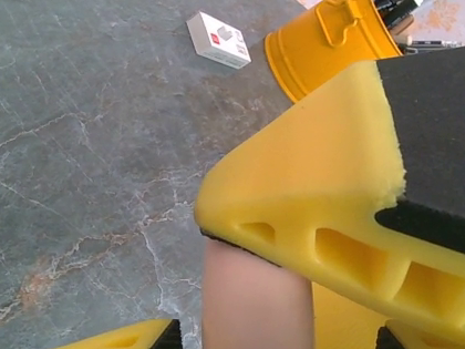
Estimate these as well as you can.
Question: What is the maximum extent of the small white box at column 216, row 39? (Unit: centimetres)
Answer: about 6 cm

